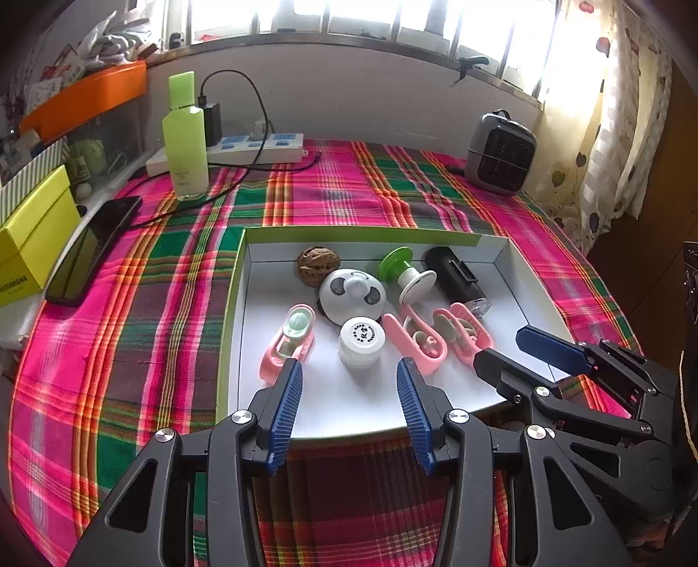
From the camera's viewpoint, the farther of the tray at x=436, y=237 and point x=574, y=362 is the tray at x=436, y=237.
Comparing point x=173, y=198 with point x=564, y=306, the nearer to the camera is point x=564, y=306.
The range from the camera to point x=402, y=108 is 464 millimeters.
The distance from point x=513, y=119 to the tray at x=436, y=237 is 596 millimeters.
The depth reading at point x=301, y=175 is 313 millimeters.
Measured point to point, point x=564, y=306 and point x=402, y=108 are 492 millimeters apart.
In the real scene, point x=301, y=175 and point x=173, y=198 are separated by 168 millimeters, point to point.
